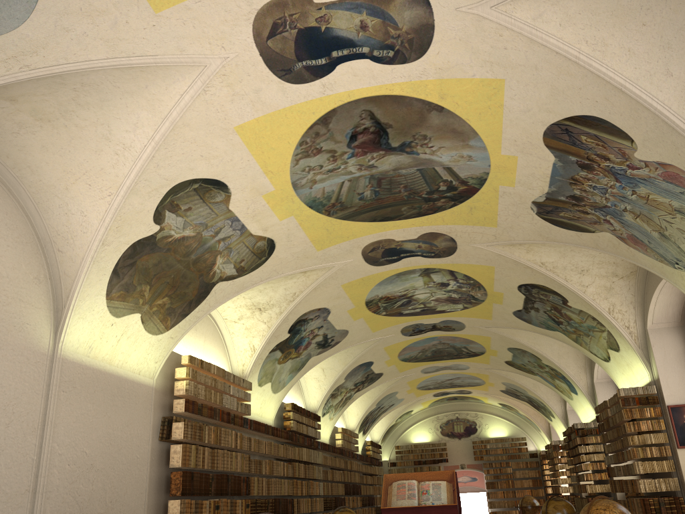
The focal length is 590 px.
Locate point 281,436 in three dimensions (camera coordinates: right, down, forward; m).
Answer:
(-1.95, 5.32, 18.89)

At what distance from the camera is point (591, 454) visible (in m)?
21.4

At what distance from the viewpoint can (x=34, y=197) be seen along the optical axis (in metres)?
9.49

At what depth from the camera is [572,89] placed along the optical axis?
845 centimetres

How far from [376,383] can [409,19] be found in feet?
73.0

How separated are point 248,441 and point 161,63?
11.0 metres

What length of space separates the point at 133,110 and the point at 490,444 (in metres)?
35.7

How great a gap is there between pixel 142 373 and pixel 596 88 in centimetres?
982

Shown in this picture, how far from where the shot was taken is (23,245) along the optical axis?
945 cm

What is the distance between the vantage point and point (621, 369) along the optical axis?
16.9m

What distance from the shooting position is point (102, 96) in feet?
27.1

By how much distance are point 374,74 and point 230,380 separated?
929cm

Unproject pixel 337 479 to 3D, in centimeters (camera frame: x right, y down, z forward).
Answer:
(-22, 904, 2546)

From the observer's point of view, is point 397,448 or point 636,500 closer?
point 636,500

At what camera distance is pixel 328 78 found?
892 cm

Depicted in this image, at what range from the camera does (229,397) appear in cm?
1512

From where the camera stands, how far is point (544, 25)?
299 inches

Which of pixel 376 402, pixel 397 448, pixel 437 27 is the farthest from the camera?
pixel 397 448

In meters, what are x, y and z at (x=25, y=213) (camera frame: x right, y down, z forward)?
(-5.13, -0.89, 9.58)

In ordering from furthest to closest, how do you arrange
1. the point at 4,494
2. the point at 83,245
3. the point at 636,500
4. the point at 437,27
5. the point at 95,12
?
the point at 636,500, the point at 83,245, the point at 4,494, the point at 437,27, the point at 95,12

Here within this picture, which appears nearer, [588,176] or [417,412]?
[588,176]

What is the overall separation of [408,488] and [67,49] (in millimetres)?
8284

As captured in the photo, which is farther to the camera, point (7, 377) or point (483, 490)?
point (483, 490)
